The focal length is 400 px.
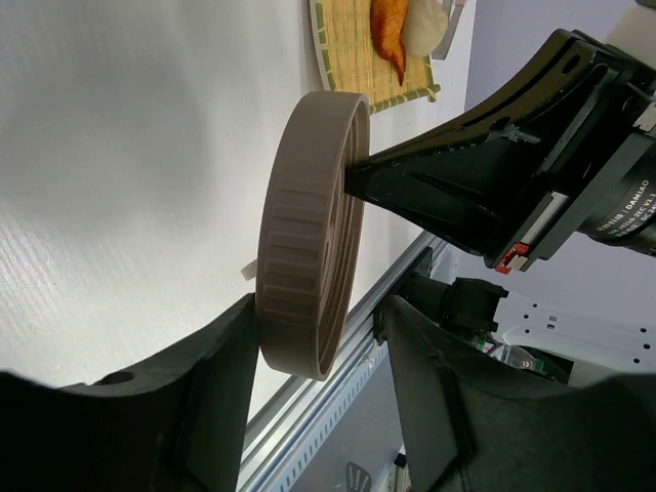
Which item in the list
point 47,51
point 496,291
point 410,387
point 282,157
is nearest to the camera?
point 410,387

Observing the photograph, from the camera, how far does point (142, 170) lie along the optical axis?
0.685 feet

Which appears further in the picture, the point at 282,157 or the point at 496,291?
the point at 496,291

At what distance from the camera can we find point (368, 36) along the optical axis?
354 millimetres

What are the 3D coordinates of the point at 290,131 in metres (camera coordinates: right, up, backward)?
(-0.012, 0.036, -0.123)

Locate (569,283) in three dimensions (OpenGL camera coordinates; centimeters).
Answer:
(47.3, -6.6, -78.1)

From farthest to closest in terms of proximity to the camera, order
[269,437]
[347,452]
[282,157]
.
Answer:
[347,452]
[269,437]
[282,157]

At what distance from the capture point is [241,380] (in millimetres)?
106

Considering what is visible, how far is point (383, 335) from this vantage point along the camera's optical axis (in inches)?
22.13

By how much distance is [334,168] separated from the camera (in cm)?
11.6

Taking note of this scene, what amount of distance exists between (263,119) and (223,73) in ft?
0.147

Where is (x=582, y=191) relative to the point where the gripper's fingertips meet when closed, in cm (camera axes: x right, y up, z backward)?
(10.7, 4.4, -1.5)

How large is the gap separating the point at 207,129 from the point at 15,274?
12.3 centimetres

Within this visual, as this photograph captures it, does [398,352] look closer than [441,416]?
No

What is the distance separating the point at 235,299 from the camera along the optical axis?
29.6 cm

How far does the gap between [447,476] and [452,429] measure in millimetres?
16

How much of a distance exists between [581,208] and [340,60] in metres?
0.226

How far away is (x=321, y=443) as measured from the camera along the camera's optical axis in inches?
19.59

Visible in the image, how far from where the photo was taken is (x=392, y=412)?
745 millimetres

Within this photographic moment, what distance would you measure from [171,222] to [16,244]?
0.077 m

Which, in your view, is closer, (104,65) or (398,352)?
(398,352)

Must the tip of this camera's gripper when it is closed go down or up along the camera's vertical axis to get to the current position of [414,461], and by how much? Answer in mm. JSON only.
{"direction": "down", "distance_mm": 29}

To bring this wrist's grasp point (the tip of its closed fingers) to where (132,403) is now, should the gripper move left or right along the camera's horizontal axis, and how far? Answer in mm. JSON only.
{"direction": "left", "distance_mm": 22}

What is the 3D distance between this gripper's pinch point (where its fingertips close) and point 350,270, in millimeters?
70

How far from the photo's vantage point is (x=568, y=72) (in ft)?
0.525

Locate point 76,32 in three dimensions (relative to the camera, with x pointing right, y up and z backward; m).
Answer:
(-0.107, 0.092, -0.167)

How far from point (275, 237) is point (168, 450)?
0.064 m
